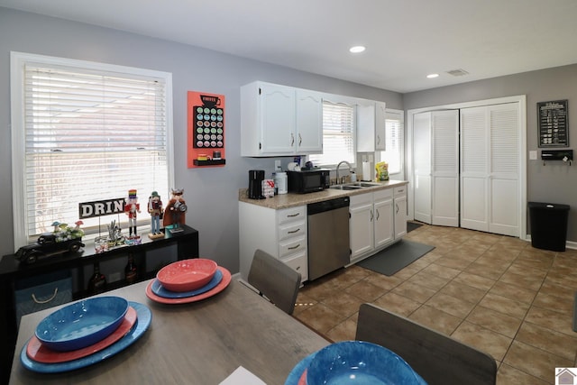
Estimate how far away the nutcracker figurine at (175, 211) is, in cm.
272.7
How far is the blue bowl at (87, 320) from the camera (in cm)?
109.0
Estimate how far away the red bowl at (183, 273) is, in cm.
146.5
